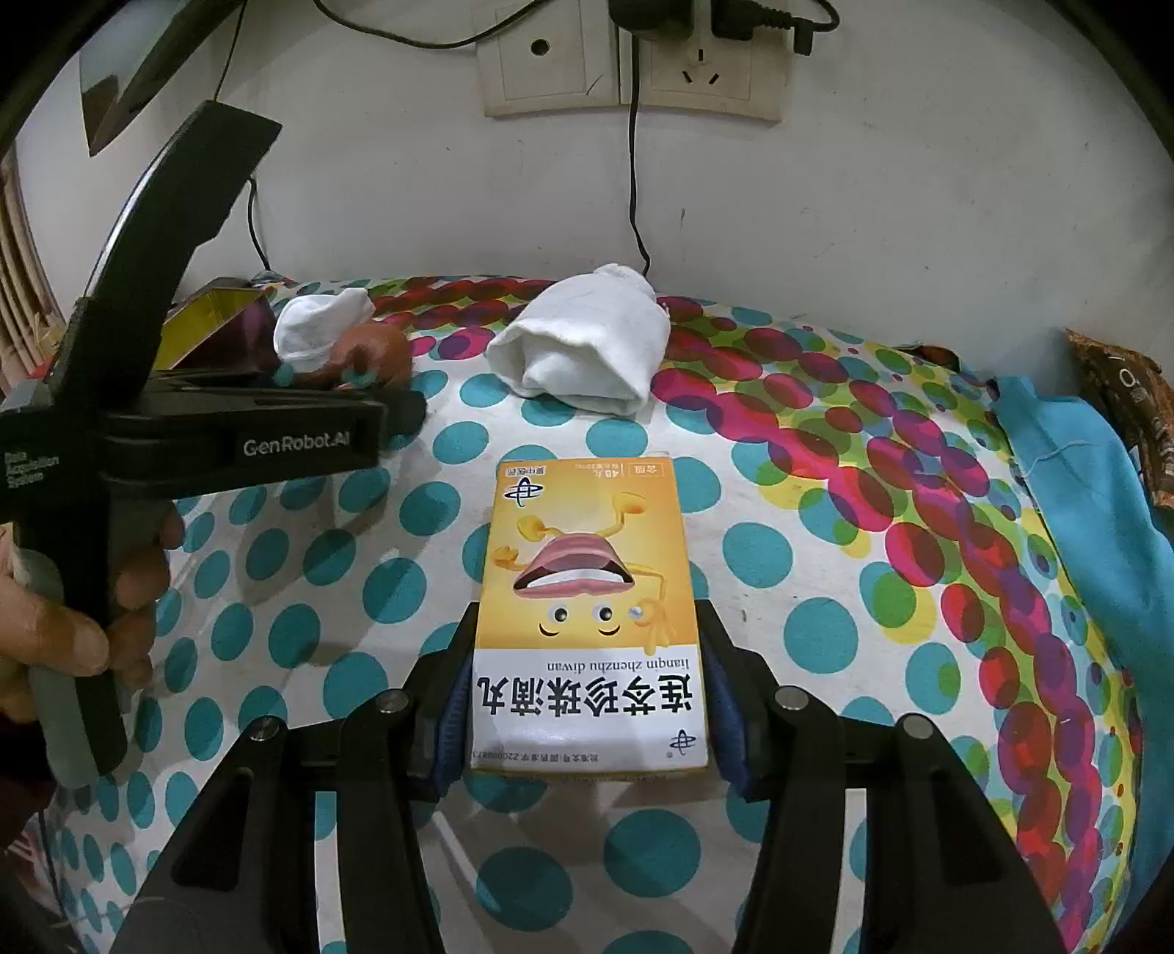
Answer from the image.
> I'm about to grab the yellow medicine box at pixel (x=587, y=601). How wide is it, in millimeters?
48 millimeters
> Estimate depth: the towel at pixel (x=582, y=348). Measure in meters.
Roughly 0.160 meters.
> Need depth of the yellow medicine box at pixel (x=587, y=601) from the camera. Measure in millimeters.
Looks like 99 millimeters.
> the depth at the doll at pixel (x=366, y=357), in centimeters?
That's 17.0 centimeters.
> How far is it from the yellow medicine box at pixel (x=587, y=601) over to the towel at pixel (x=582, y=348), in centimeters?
Around 9.9 centimeters, point to point.
